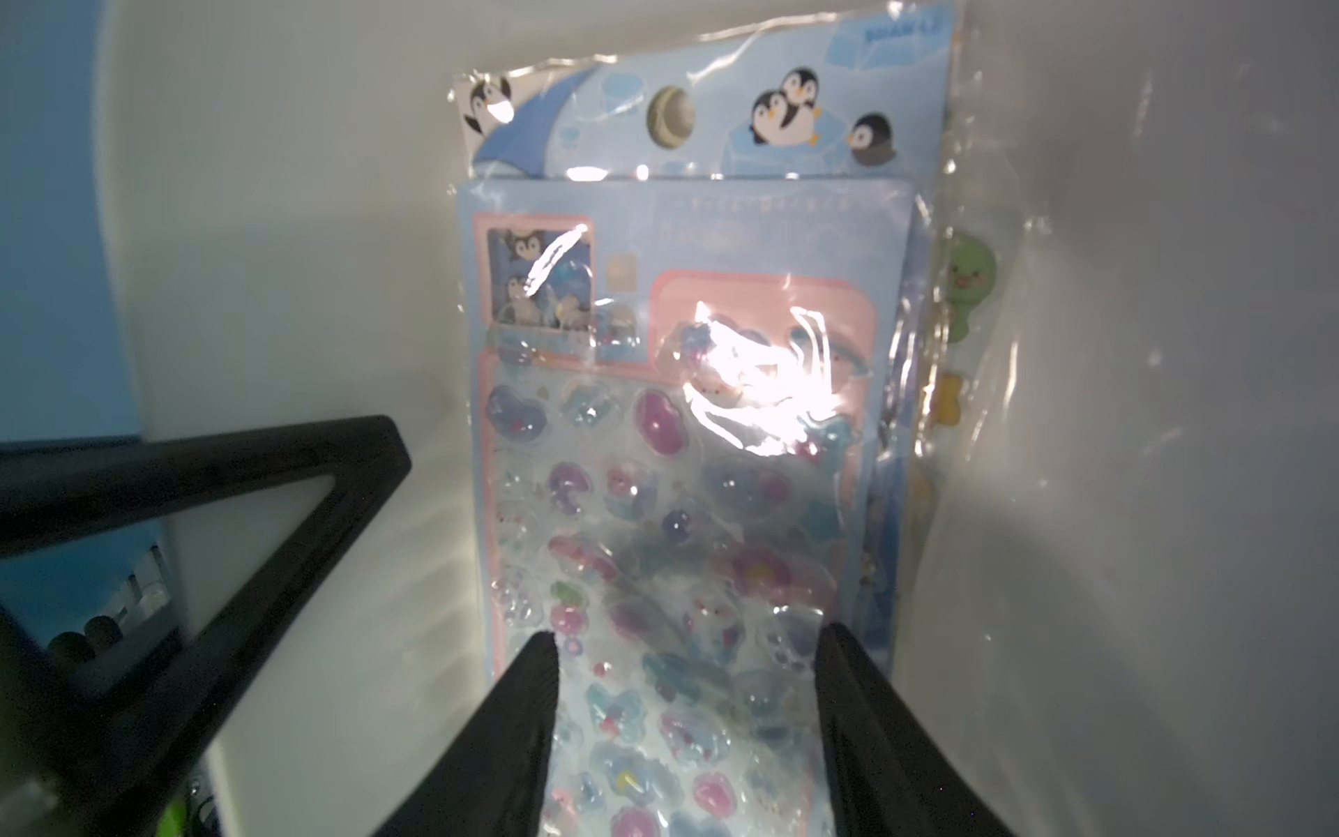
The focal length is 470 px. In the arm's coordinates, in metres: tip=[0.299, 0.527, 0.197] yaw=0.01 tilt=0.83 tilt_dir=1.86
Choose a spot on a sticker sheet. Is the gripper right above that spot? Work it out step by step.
Sticker sheet: pixel (784, 116)
Going straight down, the gripper lands at: (704, 661)
Offset right in the image ≈ 0.027 m
Offset up in the image ≈ 0.084 m
Image right, in the arm's axes = (cos(yaw), sin(yaw)) = (cos(0.01), sin(0.01)) = (1.000, 0.010)
Image up, in the arm's axes = (-sin(yaw), cos(yaw)) = (-0.010, 1.000)
Move = offset right · image right + offset up · image up = 0.027 · (1.000, 0.010) + 0.084 · (-0.010, 1.000) = (0.026, 0.084) m
Target = tip + move = (0.299, 0.527) + (0.026, 0.084) = (0.325, 0.611) m
Distance to move = √(0.026² + 0.084²) = 0.088 m
Lined up (within 0.02 m)? 0.088 ≥ 0.02, so no
